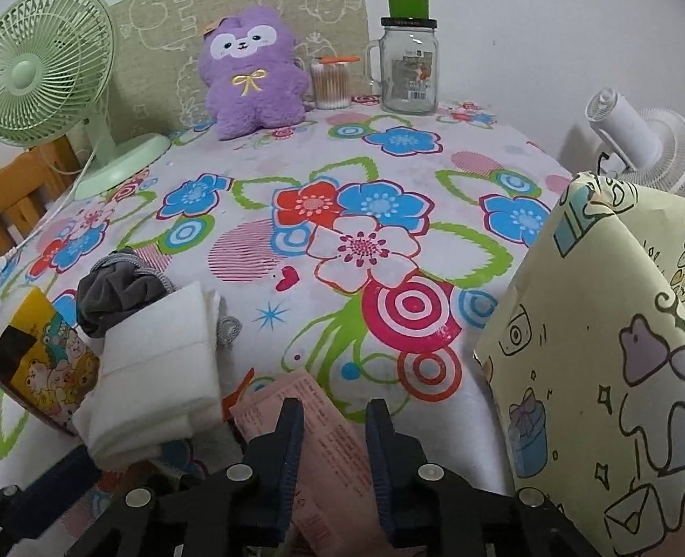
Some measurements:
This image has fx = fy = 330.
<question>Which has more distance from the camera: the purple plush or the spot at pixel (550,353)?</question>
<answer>the purple plush</answer>
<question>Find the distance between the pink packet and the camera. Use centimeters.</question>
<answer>10.3 cm</answer>
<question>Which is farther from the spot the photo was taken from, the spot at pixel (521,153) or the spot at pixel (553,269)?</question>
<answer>the spot at pixel (521,153)</answer>
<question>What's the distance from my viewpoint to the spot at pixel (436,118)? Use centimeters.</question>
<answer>40.0 cm</answer>
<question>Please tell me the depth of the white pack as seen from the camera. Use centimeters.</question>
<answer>11.3 cm</answer>
